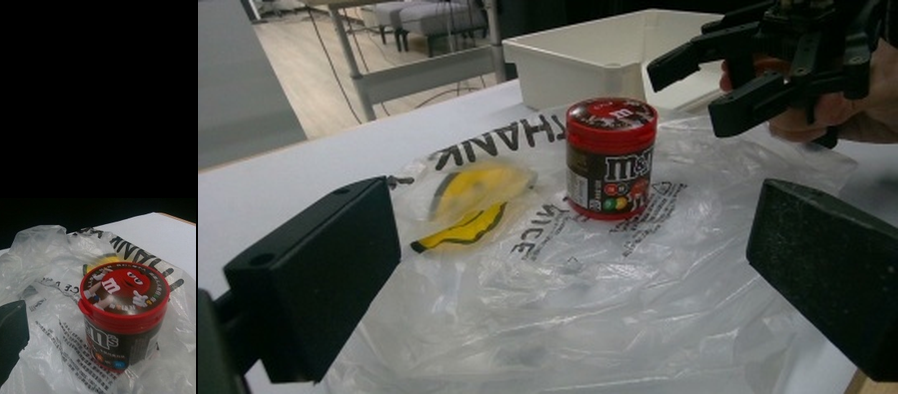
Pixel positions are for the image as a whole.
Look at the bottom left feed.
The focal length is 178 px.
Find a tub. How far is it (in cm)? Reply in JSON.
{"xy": [123, 316], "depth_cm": 10.7}
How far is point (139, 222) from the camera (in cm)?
42.8
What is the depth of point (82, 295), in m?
0.12
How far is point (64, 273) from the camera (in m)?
0.26
